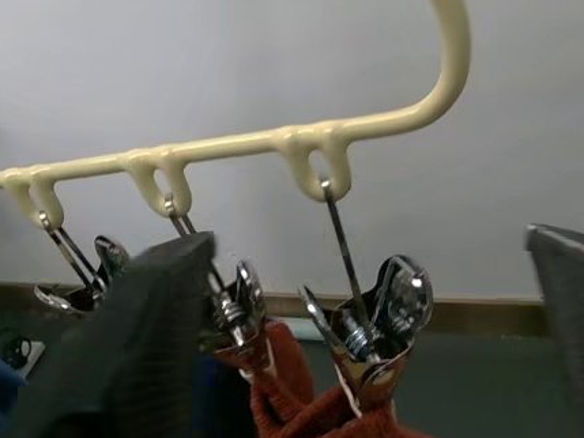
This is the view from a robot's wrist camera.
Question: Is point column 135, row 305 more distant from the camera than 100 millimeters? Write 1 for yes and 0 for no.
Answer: 0

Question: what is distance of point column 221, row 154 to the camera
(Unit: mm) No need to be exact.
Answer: 178 millimeters

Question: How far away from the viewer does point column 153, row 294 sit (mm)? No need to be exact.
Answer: 79 millimeters

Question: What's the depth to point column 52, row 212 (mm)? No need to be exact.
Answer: 204 millimeters

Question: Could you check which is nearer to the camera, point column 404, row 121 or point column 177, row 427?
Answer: point column 177, row 427

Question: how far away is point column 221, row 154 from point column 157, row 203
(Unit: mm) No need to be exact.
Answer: 34 millimeters

